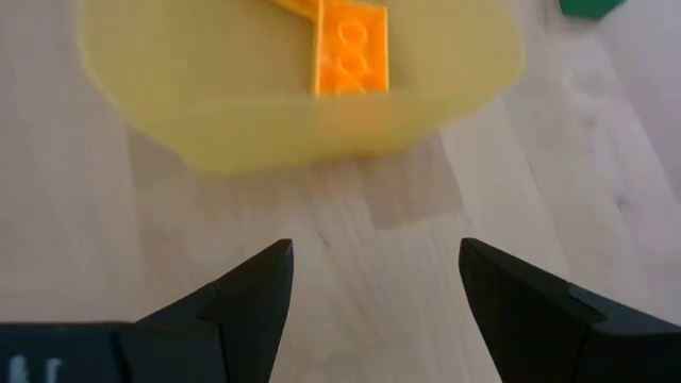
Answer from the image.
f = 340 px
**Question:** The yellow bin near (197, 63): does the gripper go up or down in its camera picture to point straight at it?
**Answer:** Up.

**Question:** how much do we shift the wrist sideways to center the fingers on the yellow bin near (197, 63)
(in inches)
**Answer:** 3.0 inches to the left.

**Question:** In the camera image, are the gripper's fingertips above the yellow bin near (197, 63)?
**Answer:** No.

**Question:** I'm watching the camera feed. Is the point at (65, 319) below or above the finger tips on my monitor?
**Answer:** Below.

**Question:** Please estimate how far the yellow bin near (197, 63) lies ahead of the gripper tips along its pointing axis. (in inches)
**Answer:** About 2.7 inches.

